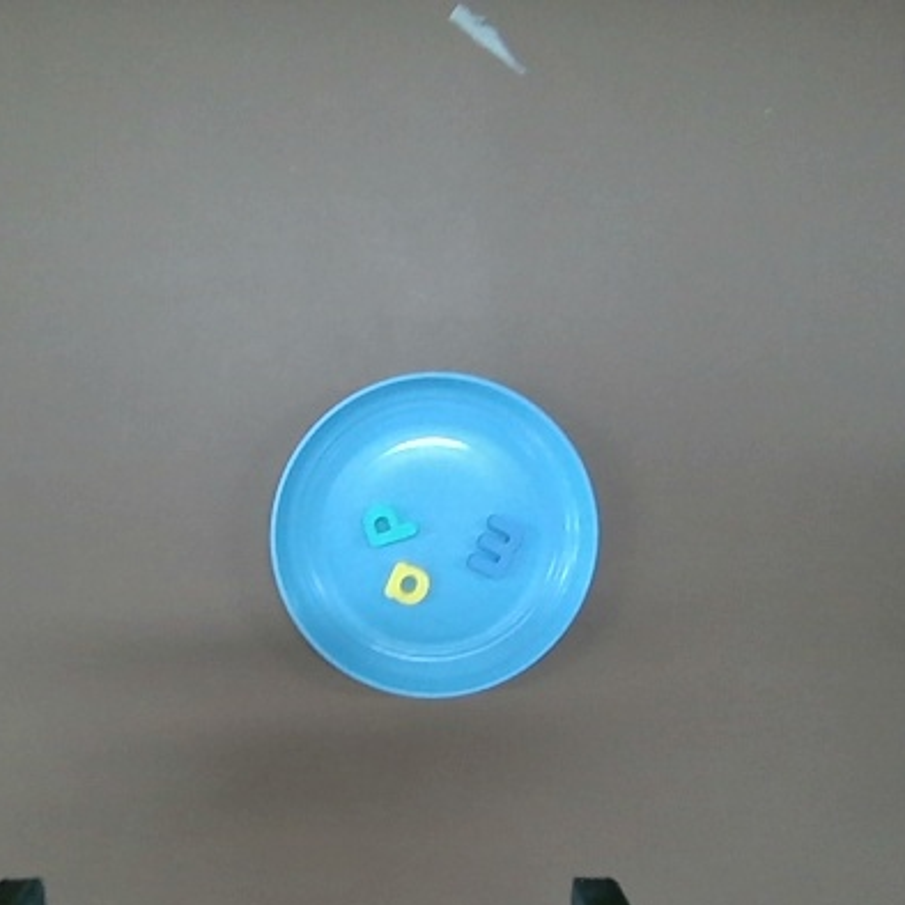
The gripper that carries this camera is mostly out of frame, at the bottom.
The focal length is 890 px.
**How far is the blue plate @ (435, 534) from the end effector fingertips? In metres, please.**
0.401 m

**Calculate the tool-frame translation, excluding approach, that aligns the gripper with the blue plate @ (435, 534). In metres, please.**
0.051 m right and 0.045 m up

